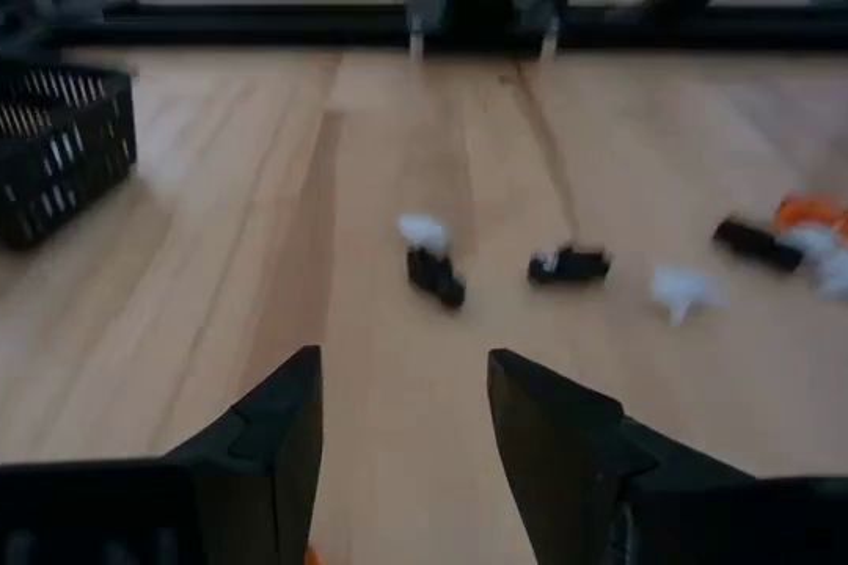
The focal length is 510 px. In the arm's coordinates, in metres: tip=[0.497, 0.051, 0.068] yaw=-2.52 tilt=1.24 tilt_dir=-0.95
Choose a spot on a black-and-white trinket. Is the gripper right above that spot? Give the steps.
Black-and-white trinket: at (429, 269)
Going straight down, the gripper lands at: (422, 519)
Error right in the image ≈ 0.009 m
Error up in the image ≈ 0.100 m
Image right, in the arm's axes = (cos(yaw), sin(yaw)) = (cos(-2.52), sin(-2.52)) = (-0.813, -0.582)
Image up, in the arm's axes = (-sin(yaw), cos(yaw)) = (0.582, -0.813)
Move = error right · image right + error up · image up = 0.009 · (-0.813, -0.582) + 0.100 · (0.582, -0.813) = (0.051, -0.087) m
New position = tip + move = (0.497, 0.051) + (0.051, -0.087) = (0.548, -0.036) m
Length of the move = √(0.051² + (-0.087)²) = 0.101 m
Lined up (within 0.02 m)? 0.101 ≥ 0.02, so no
